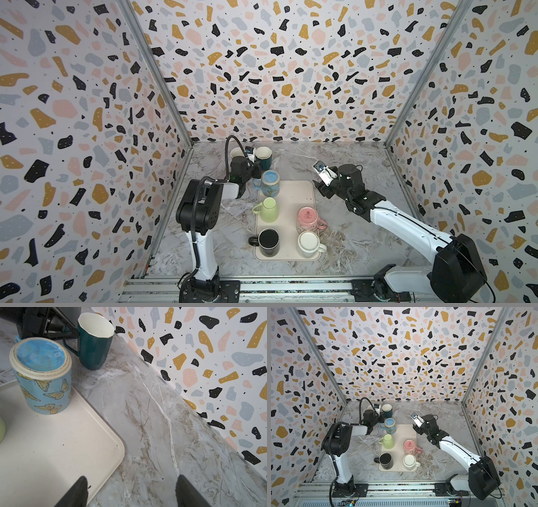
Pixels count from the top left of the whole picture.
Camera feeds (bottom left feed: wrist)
What distance lies between the tray located at 68,442 and the tips of the gripper?
Answer: 8.7 inches
